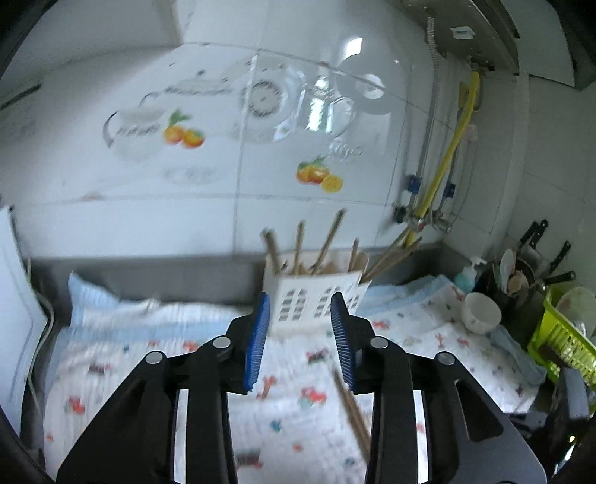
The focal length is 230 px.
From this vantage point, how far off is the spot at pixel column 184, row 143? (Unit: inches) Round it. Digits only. 12
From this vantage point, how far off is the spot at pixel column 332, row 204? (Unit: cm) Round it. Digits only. 45
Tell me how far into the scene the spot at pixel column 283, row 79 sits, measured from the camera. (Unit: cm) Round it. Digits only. 30
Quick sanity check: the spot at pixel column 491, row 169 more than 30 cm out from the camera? Yes
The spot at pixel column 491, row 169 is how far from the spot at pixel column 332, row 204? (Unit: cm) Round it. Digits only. 52
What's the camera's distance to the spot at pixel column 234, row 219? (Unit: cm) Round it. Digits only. 38
